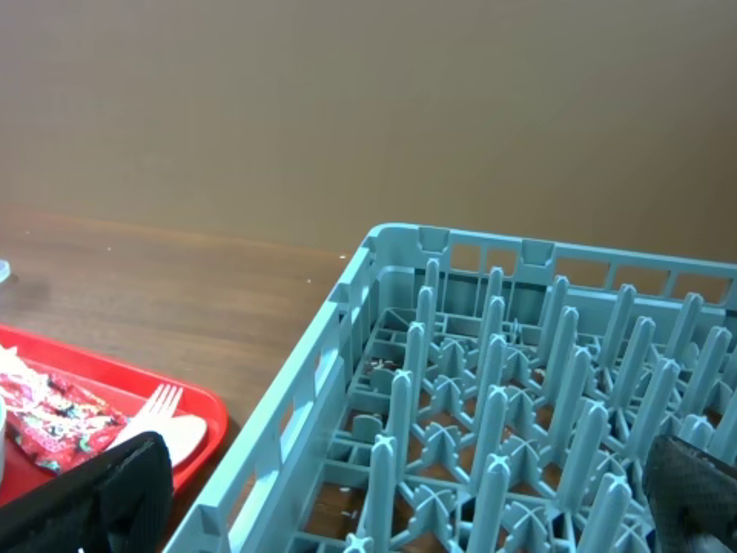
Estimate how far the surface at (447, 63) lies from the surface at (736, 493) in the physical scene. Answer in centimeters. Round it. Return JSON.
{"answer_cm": 54}
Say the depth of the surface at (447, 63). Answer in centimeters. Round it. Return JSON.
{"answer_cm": 53}
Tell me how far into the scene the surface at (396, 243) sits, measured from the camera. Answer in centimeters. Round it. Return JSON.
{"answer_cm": 46}
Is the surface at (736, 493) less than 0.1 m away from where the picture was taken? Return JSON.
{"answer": true}
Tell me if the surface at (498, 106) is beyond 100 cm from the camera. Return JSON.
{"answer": false}
